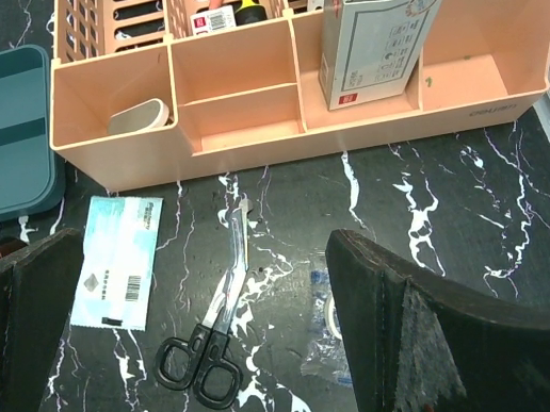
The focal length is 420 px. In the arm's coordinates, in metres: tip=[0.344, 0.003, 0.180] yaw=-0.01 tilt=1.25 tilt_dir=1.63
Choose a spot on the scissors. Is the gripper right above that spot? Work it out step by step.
Scissors: at (206, 347)
Where the gripper would land: (254, 293)
Offset right in the image ≈ -0.035 m
Offset up in the image ≈ -0.036 m
Image right, in the arm's axes = (cos(yaw), sin(yaw)) = (cos(-0.01), sin(-0.01)) = (1.000, -0.010)
Image up, in the arm's axes = (-sin(yaw), cos(yaw)) = (0.010, 1.000)
Move = offset right × image right + offset up × image up = -0.035 × (1.000, -0.010) + (-0.036) × (0.010, 1.000) = (-0.035, -0.036) m
Target = tip + move = (0.344, 0.003) + (-0.035, -0.036) = (0.309, -0.033) m
Distance to move = √((-0.035)² + (-0.036)²) = 0.050 m
Lined up (within 0.02 m)? 0.050 ≥ 0.02, so no
